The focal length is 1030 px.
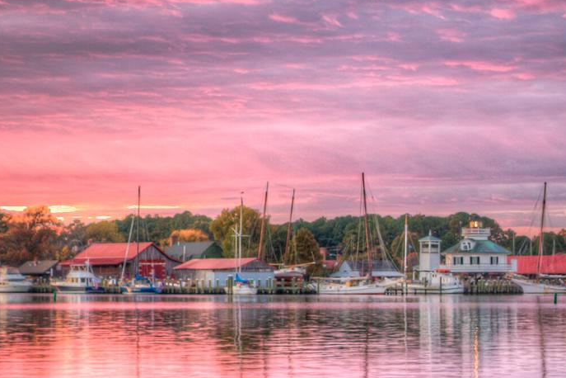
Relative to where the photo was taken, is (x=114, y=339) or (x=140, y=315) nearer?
(x=114, y=339)

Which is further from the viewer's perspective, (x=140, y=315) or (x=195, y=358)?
(x=140, y=315)

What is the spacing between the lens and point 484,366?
35398mm

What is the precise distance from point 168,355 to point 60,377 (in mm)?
8536

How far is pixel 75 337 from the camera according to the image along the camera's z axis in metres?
53.0

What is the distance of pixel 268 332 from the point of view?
5611cm

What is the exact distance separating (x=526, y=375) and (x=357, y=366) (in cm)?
590

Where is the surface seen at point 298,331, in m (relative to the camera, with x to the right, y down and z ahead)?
(0.87, 7.85, 56.84)

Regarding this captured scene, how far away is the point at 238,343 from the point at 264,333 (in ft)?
25.0

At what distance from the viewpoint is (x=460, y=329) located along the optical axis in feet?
191

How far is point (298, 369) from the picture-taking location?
3433 centimetres

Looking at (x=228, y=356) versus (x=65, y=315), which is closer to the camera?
(x=228, y=356)

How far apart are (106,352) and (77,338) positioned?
30.6 ft

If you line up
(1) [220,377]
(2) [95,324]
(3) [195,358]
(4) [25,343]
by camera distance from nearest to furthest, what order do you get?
(1) [220,377], (3) [195,358], (4) [25,343], (2) [95,324]

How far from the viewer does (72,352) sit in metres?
42.4

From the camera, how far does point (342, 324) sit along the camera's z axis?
63691 millimetres

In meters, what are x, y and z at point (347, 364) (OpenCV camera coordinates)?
(2.26, 6.16, 36.15)

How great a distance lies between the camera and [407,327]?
201ft

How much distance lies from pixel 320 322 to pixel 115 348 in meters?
24.3

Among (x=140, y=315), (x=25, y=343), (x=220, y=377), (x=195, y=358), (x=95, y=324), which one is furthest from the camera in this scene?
(x=140, y=315)

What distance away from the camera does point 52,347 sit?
149 ft

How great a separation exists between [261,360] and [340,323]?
2712 cm

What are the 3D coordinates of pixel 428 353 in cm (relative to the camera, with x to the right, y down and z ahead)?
(582, 661, 4111)
